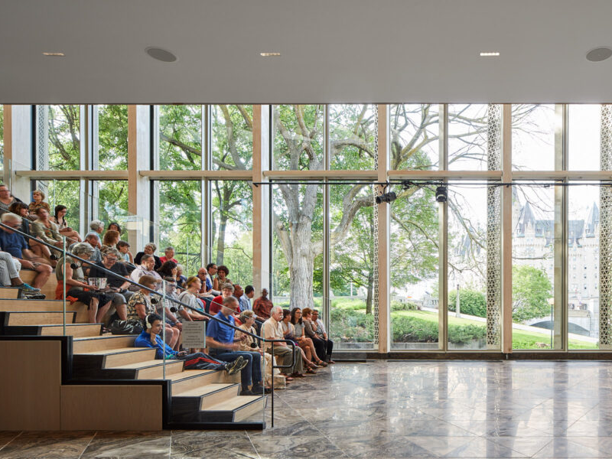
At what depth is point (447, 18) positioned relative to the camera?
13.2 feet

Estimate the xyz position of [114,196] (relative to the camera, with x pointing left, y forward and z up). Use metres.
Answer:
(4.56, 12.45, 0.79)

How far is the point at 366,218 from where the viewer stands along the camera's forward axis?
1228cm

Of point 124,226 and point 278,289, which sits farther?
point 278,289

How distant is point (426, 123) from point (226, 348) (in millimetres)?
8761

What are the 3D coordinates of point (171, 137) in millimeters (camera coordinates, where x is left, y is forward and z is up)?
(3239, 12594, 2224)

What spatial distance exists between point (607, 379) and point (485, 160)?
552 cm

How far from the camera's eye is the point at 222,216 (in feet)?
40.3

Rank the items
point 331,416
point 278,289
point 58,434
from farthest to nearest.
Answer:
point 278,289 > point 331,416 > point 58,434

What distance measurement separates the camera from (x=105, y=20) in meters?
4.16

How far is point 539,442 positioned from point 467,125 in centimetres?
892

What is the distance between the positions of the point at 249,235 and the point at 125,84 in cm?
681

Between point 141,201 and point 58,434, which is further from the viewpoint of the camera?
point 141,201

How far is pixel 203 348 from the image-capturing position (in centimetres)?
560

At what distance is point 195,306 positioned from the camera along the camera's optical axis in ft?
20.3

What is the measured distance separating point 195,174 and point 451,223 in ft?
20.2

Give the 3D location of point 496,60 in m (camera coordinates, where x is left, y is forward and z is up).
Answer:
(-1.74, 4.74, 1.55)

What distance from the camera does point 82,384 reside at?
17.0 ft

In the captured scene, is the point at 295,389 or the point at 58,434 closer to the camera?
the point at 58,434

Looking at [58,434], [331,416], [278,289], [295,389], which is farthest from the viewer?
[278,289]

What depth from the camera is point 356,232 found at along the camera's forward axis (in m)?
12.3

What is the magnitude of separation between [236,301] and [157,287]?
1509 millimetres

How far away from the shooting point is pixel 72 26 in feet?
14.1
